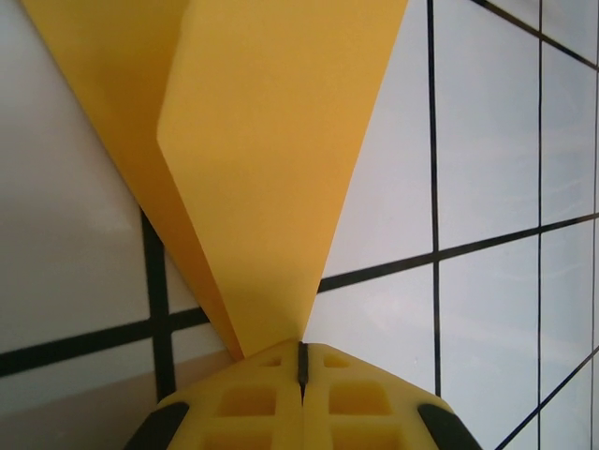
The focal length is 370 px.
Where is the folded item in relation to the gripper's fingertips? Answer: Its narrow end is right next to the tips of the gripper's fingers.
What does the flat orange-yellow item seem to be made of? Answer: It seems to be made of folded paper or thin card.
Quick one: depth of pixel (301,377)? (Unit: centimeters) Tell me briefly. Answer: It's roughly 7.2cm from the lens.
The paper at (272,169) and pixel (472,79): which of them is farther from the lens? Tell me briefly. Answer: Pixel (472,79) is further away.
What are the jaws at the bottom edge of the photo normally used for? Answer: They are normally used for gripping and picking things up.
